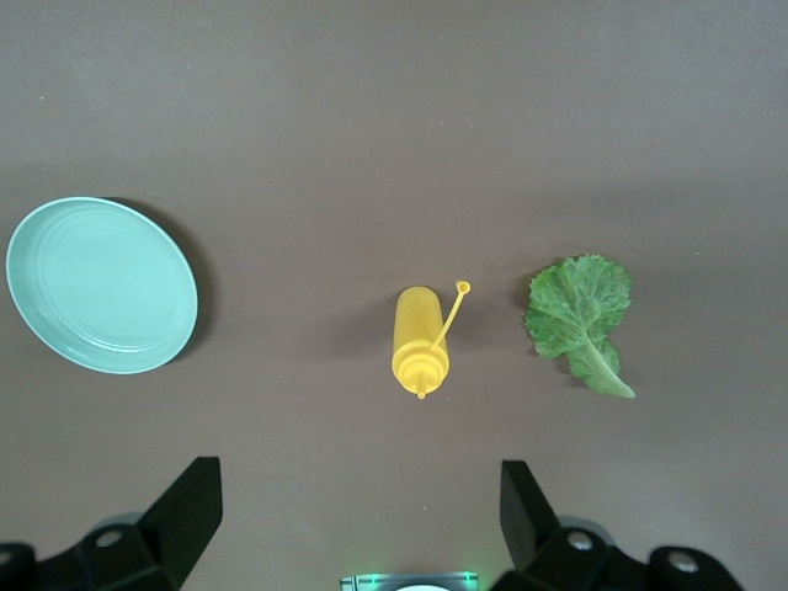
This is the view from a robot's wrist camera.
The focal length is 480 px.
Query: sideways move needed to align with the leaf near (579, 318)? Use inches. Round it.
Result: 8in to the right.
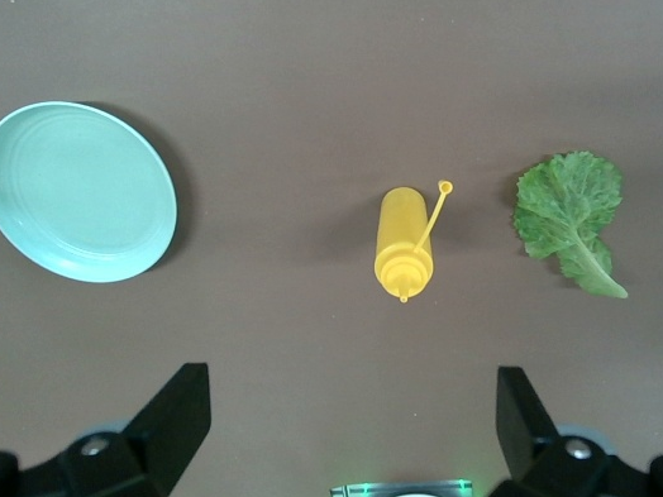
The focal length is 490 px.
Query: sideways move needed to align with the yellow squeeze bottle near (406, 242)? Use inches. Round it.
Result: 1in to the right.
